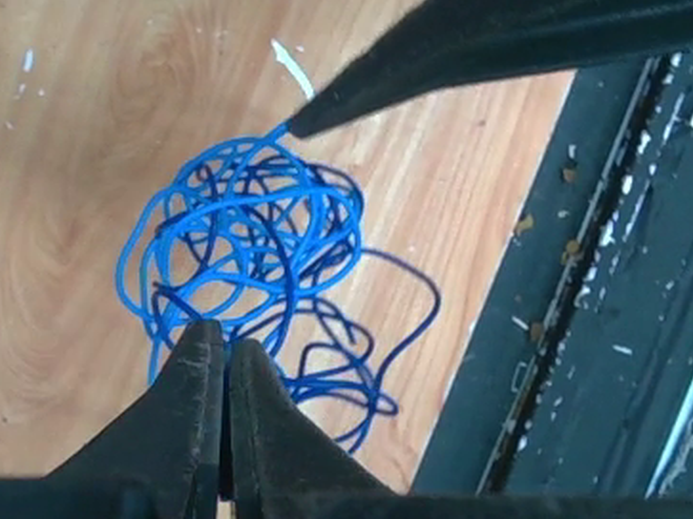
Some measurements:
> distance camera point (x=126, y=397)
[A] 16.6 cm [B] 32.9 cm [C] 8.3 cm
B
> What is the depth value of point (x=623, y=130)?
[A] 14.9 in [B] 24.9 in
A
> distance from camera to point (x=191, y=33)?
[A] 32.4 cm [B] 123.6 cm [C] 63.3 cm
A
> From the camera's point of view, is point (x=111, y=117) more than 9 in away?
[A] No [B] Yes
B
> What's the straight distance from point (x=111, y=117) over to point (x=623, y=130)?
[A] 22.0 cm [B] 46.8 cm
A
